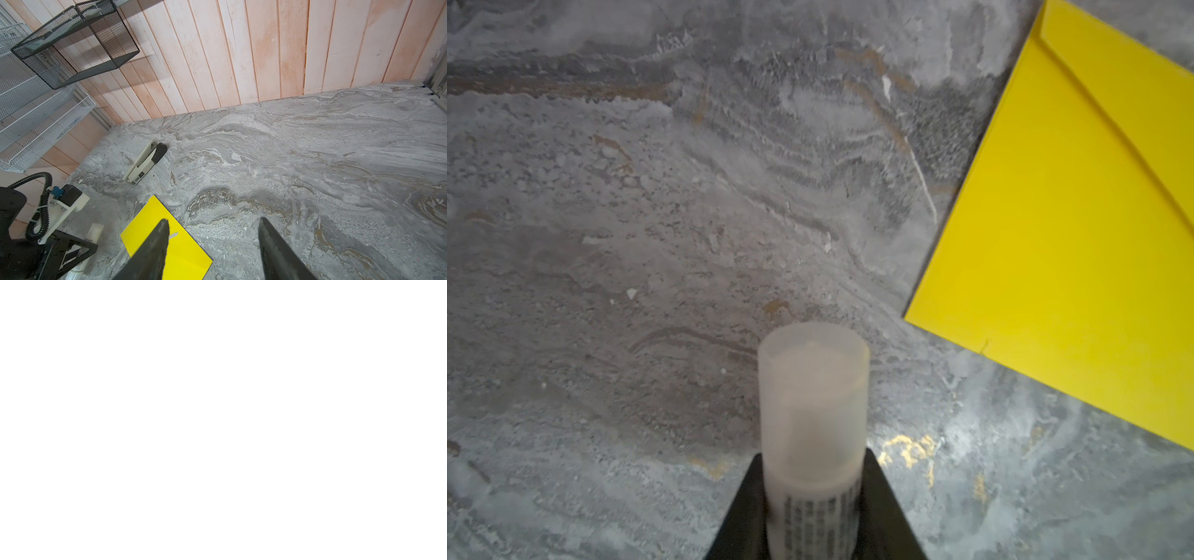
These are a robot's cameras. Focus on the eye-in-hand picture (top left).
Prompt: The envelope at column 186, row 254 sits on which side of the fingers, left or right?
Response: Left.

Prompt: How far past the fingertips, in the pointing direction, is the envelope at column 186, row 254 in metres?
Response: About 0.11 m.

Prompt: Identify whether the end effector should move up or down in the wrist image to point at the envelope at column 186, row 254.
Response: Down.

